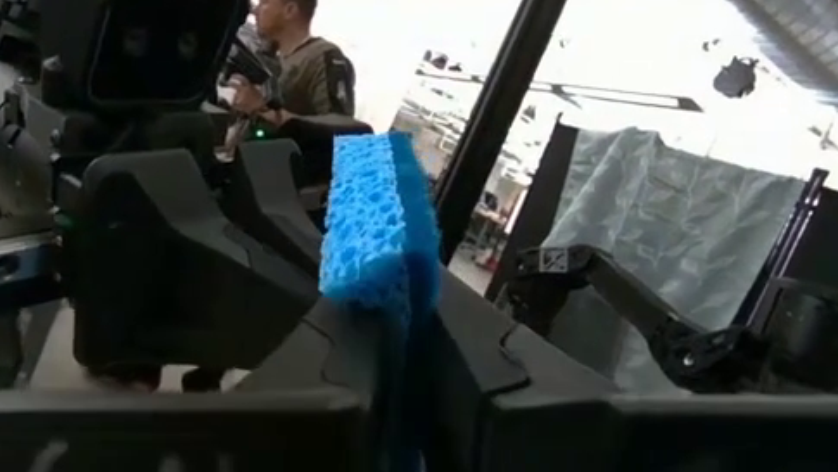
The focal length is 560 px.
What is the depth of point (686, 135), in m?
3.57
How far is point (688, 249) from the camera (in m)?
1.97
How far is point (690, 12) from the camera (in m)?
3.42
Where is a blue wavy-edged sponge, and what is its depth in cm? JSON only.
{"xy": [377, 274], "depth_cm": 8.0}
